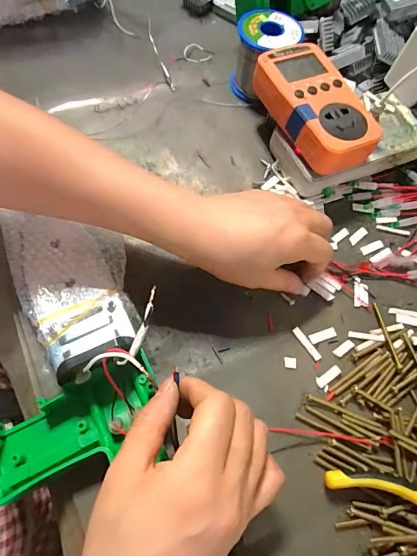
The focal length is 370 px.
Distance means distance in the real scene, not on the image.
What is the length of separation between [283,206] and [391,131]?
0.184m

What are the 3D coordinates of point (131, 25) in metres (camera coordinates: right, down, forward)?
(-0.093, -0.307, 0.443)

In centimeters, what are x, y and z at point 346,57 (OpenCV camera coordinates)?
(14.8, -23.6, 39.1)

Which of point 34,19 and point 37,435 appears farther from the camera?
point 34,19

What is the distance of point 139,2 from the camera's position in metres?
0.461

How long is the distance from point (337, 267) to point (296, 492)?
18.0 cm

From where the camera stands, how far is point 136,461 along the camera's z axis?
7.18 inches

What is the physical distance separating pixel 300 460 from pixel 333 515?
3.9cm

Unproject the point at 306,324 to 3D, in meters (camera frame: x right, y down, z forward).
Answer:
(0.080, 0.038, 0.306)

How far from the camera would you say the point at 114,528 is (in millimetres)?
164

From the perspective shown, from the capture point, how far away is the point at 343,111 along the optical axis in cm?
31.8

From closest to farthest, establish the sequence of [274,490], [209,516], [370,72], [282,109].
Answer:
[209,516]
[274,490]
[282,109]
[370,72]

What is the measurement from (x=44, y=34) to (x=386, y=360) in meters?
0.496

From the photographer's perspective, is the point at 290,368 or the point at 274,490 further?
the point at 290,368

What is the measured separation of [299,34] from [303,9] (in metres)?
0.070

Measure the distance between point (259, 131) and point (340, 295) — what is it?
0.193 metres

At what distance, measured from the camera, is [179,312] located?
300 mm

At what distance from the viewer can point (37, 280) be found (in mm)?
279

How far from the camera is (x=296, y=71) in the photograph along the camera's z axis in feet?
1.100

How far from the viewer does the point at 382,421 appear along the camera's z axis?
278mm

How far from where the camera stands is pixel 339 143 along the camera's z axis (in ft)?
0.995

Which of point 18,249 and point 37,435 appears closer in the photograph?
point 37,435

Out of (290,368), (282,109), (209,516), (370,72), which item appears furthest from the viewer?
(370,72)
